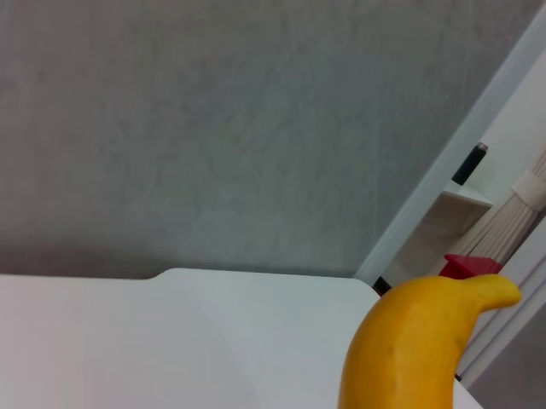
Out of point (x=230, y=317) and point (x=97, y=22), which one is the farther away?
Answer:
point (x=230, y=317)
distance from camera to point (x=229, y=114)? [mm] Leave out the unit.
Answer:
548
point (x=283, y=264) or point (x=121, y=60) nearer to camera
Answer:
point (x=121, y=60)
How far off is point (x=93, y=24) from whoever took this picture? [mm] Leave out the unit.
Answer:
421
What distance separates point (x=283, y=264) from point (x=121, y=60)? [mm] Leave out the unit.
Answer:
402
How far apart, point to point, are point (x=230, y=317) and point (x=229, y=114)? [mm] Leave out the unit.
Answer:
229
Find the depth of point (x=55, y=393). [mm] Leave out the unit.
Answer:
402
